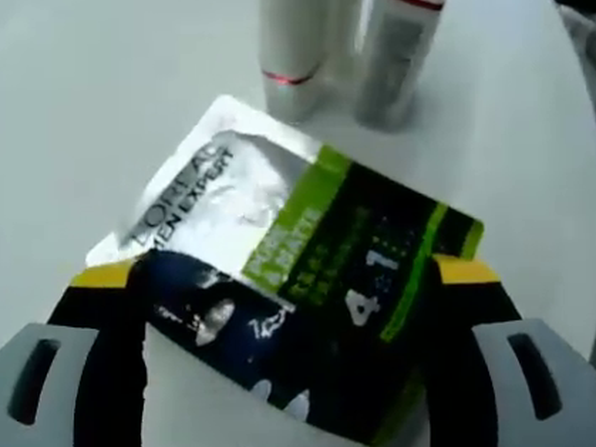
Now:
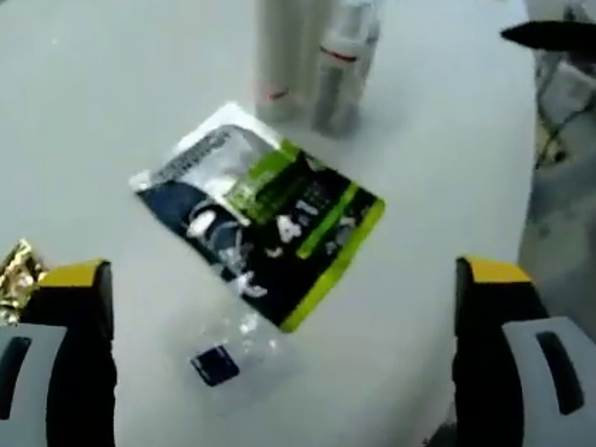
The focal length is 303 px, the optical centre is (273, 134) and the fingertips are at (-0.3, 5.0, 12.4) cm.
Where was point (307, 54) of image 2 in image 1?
[338, 9]
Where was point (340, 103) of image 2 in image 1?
[409, 79]
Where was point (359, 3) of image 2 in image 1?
out of view
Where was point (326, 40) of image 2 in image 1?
out of view
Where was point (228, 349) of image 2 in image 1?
out of view
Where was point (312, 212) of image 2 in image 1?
[391, 267]
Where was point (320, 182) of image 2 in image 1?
[392, 216]
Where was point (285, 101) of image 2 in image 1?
[312, 83]
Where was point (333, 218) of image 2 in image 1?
[420, 266]
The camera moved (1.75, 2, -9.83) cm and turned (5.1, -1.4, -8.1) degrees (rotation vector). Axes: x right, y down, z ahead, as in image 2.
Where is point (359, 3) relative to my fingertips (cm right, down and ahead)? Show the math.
Match in image 1: out of view, so can't triangulate
Estimated depth ≈ 17.7 cm
Right of the camera ≈ 5.5 cm
Down from the camera ≈ -8.4 cm
From the fingertips = (right, down, depth) - fingertips = (5.5, -8.4, 17.7) - (-0.3, 5.0, 12.4) = (5.8, -13.4, 5.3) cm
Would the fingertips close on that exact spot? no
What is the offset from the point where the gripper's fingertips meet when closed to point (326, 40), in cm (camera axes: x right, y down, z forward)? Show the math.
Match in image 1: out of view, so can't triangulate
Estimated depth ≈ 19.7 cm
Right of the camera ≈ 3.6 cm
Down from the camera ≈ -6.4 cm
From the fingertips = (right, down, depth) - fingertips = (3.6, -6.4, 19.7) - (-0.3, 5.0, 12.4) = (3.9, -11.4, 7.3) cm
Would the fingertips close on that exact spot? no
